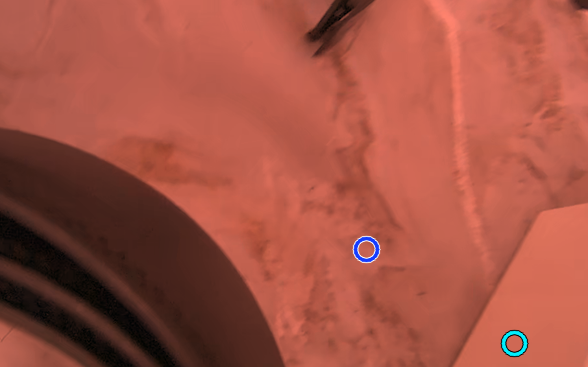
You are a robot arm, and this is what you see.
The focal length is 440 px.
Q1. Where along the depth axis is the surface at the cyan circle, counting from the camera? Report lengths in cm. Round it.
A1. ~23 cm

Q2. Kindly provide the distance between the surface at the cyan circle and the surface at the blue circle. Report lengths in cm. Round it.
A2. ~9 cm

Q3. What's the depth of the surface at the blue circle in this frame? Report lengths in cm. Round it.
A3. ~25 cm

